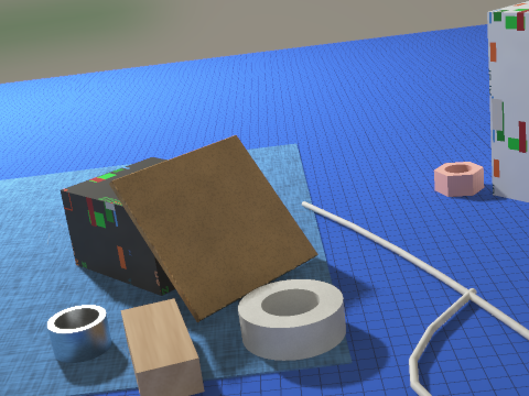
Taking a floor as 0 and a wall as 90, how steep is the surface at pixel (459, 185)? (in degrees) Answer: 90
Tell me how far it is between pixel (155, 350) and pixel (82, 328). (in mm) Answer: 56
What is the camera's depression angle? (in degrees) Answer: 19
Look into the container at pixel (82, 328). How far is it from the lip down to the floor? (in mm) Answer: 15
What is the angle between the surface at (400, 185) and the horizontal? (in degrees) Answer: 0
